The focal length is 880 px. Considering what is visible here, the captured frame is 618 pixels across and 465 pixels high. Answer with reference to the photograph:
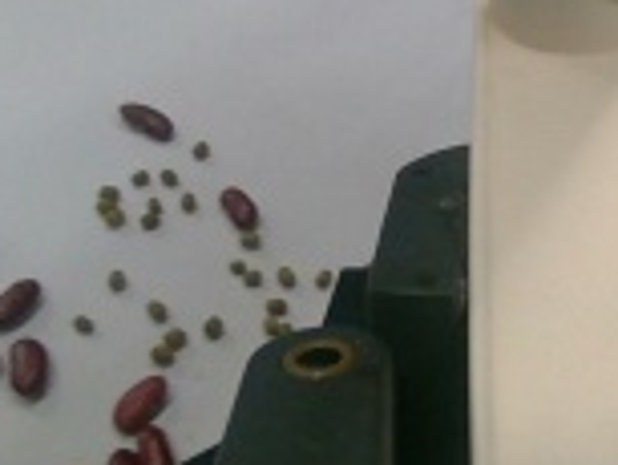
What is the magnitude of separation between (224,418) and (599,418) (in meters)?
0.163

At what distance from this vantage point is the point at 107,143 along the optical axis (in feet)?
0.930

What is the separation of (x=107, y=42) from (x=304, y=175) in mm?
90

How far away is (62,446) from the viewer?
0.703ft

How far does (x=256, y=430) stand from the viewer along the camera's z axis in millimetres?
68

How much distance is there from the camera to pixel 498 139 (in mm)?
90

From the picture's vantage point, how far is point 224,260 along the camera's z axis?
0.836 ft

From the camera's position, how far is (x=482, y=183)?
85 mm

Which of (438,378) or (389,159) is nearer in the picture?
(438,378)

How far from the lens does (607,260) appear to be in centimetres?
7.6

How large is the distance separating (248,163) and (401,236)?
196 millimetres

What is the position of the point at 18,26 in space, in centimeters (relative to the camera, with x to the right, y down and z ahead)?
(-9.6, -7.0, 32.1)

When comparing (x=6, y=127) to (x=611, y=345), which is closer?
(x=611, y=345)

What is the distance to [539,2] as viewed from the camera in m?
0.095

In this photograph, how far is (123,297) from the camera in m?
0.244

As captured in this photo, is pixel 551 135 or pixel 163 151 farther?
pixel 163 151

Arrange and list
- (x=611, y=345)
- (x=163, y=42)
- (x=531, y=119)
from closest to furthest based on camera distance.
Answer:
(x=611, y=345), (x=531, y=119), (x=163, y=42)

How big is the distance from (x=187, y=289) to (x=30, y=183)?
2.32 inches

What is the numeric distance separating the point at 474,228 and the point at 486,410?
0.020 metres

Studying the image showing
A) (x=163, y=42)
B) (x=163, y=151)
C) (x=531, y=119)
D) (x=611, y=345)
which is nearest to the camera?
(x=611, y=345)

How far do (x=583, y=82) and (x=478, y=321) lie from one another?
0.112 feet

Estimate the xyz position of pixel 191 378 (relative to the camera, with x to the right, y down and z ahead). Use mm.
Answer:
(-27, 36, 229)

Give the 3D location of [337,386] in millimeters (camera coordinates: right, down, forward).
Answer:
(3, 12, 73)
